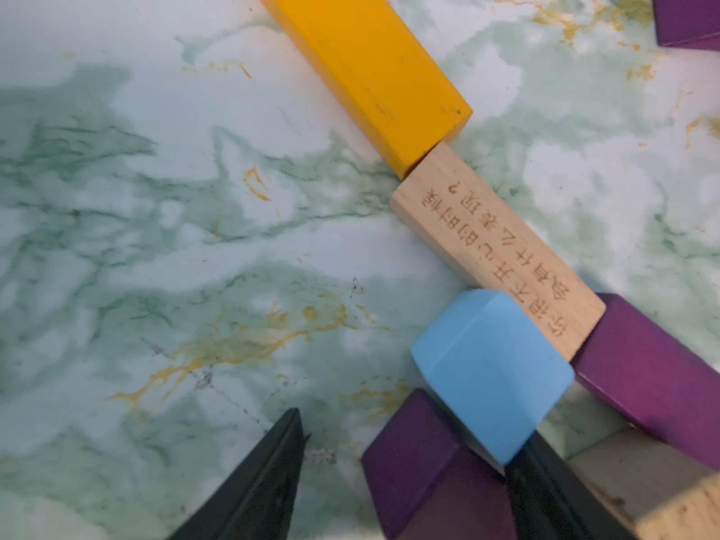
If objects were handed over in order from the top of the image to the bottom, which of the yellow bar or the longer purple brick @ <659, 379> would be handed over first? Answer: the yellow bar
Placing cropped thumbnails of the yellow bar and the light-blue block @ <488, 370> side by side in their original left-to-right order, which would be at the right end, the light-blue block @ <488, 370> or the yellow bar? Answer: the light-blue block
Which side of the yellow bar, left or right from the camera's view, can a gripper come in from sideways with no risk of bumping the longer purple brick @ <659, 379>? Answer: left
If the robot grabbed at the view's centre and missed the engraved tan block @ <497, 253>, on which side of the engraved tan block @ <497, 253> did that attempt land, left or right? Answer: left
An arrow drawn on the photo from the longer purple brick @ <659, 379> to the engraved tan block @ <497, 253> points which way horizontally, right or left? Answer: left
